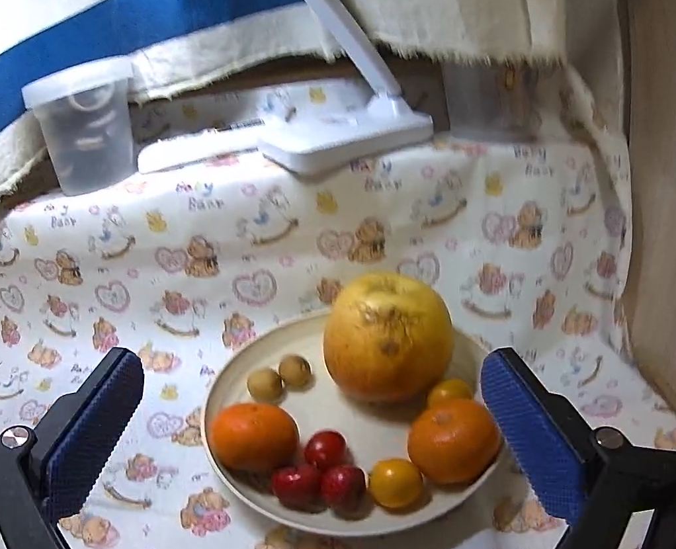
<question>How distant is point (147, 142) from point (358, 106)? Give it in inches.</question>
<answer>8.5 inches</answer>
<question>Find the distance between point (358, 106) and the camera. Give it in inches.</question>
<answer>14.4 inches</answer>
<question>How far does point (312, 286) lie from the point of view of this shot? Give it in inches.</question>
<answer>12.8 inches</answer>
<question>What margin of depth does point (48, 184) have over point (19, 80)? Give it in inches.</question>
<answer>3.5 inches</answer>
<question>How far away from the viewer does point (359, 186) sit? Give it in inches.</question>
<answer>11.4 inches</answer>
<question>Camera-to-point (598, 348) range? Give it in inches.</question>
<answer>12.2 inches</answer>
